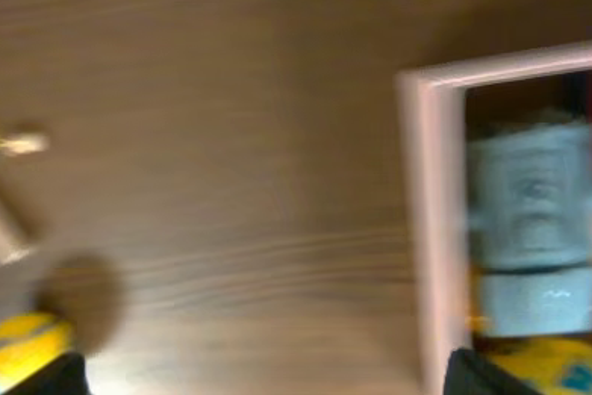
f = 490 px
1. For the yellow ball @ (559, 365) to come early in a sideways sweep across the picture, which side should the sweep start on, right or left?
Right.
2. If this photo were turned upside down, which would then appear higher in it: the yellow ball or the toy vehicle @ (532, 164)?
The yellow ball.
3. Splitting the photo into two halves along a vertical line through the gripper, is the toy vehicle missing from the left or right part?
Left.
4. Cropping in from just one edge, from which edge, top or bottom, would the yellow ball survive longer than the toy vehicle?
Top.
